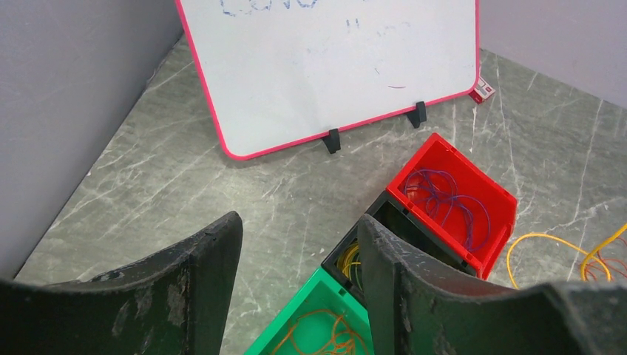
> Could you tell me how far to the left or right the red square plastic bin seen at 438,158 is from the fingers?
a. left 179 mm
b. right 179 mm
b
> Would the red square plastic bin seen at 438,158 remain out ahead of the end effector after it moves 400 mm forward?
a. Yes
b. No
b
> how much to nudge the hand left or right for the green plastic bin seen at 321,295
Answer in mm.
right 15 mm
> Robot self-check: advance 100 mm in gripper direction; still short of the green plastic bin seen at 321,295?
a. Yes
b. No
b
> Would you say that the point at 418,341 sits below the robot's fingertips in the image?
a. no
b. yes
b
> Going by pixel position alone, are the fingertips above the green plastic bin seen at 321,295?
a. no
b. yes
b
